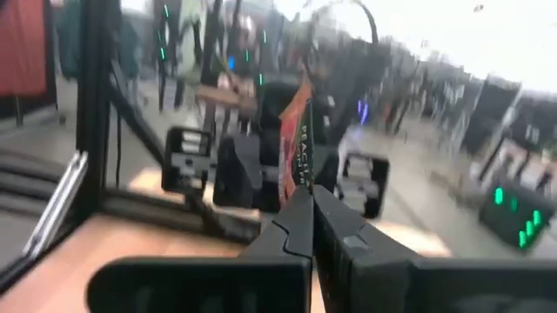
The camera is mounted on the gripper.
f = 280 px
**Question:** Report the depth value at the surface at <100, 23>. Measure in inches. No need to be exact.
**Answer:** The surface at <100, 23> sits about 15 inches away.

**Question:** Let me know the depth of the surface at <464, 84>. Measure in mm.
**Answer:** The depth is 3911 millimeters.

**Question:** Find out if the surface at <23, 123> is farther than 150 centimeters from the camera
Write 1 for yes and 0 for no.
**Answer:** 1

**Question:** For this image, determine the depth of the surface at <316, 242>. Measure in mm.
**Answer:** Looks like 83 millimeters.

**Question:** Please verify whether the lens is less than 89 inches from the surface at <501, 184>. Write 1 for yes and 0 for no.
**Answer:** 0

